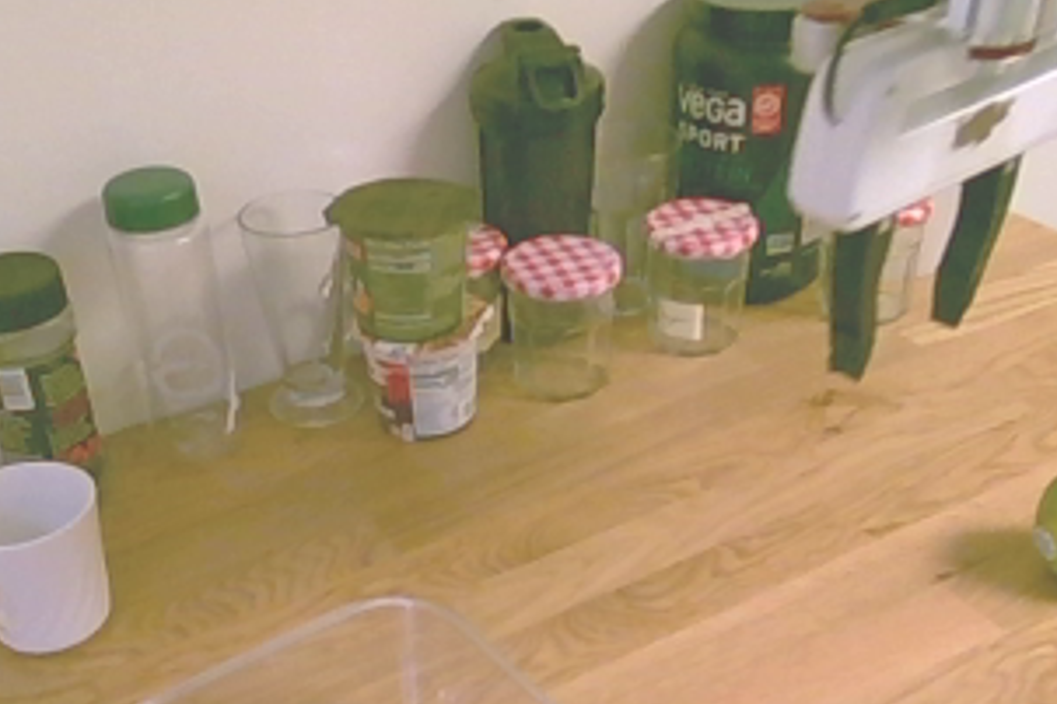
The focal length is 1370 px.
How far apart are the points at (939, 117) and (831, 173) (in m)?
0.065
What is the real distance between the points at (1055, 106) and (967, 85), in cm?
8.8
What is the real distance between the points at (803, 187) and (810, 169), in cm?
0.9
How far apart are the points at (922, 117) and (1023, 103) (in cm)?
8.5
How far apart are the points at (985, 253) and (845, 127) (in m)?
0.178
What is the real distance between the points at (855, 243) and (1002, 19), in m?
0.112
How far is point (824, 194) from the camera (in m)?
0.598
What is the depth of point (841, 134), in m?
0.582
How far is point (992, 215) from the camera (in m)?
0.703
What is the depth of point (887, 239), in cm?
64.5
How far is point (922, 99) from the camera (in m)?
0.601
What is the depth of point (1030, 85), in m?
0.654
